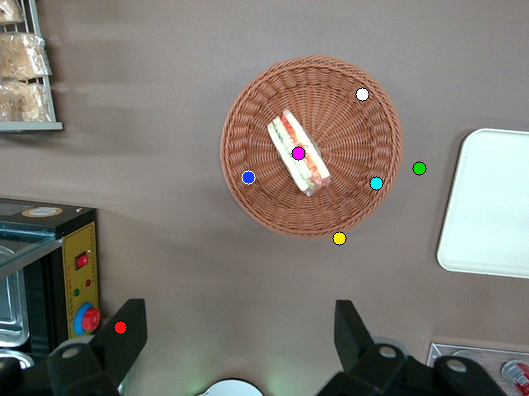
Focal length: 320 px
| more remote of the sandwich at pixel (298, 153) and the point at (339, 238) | point at (339, 238) |
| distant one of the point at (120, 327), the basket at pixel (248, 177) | basket at pixel (248, 177) |
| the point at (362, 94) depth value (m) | 0.510 |
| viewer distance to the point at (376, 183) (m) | 0.543 |
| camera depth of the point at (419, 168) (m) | 0.572 |
